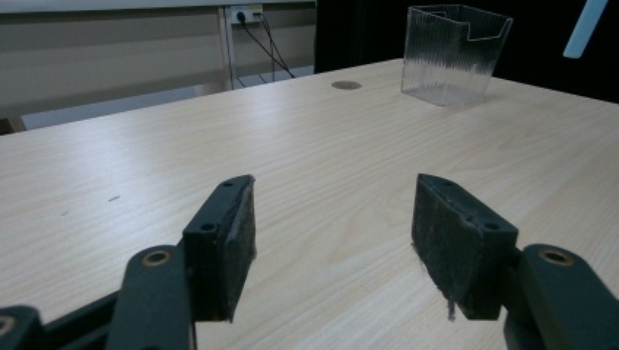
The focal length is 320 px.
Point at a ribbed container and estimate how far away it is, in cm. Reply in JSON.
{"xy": [456, 32], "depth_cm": 37.5}
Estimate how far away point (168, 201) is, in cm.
24.7
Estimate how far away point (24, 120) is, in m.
1.206
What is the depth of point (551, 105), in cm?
44.2
